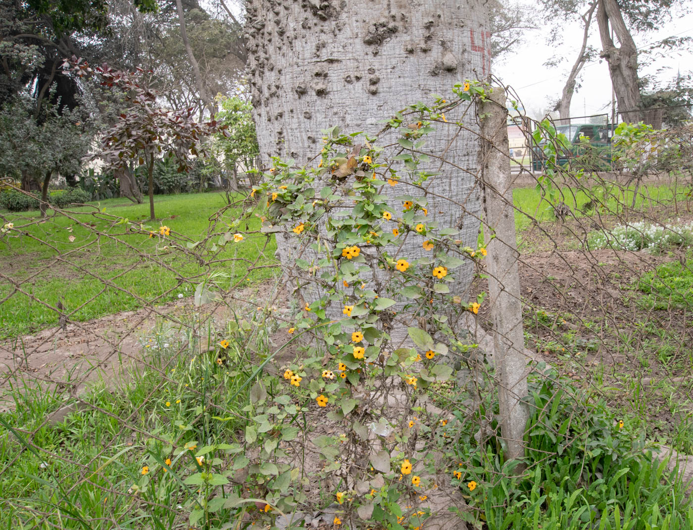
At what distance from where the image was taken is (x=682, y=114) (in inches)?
590

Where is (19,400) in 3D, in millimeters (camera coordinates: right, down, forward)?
(-1695, 703, 2408)

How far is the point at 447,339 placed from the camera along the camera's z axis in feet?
6.75

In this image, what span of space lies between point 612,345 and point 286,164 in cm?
234

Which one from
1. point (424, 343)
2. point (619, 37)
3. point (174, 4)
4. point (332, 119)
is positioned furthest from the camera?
point (174, 4)

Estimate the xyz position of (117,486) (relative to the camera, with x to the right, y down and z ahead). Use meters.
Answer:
(-0.86, 0.83, 1.75)

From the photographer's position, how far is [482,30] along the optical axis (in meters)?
2.55

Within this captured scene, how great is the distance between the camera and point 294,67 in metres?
2.43

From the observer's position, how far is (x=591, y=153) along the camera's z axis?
11.8 ft

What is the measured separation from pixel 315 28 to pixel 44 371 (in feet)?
9.00

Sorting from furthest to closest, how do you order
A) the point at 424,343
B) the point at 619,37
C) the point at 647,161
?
the point at 619,37 → the point at 647,161 → the point at 424,343

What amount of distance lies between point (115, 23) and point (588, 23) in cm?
2097

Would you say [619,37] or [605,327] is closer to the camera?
[605,327]

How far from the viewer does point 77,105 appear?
21109 mm

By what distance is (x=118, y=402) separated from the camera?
2393mm

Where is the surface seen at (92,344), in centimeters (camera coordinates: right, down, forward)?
(-196, 62, 360)

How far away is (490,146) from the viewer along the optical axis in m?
1.74

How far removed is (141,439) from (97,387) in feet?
2.10

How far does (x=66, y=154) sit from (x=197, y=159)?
25.5 feet

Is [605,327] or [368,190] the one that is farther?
[605,327]

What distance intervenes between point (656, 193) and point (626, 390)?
22.9 ft

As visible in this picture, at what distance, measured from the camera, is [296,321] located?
1.63 meters

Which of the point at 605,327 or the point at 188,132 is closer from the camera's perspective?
the point at 605,327
